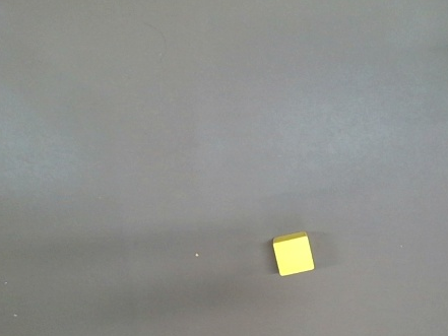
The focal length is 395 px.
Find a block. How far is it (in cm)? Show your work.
Location: (293, 256)
Endpoints: (288, 233), (297, 273)
Apparent size = √((297 − 288)² + (273 − 233)²) = 41 px
Real size ≈ 5.8 cm
Distance from the camera = focal length × real size ÷ apparent size = 395 × 5.8 ÷ 41 = 55.9 cm
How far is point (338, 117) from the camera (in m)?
0.57
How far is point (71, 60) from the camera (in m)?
0.57
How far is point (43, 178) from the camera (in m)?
0.60
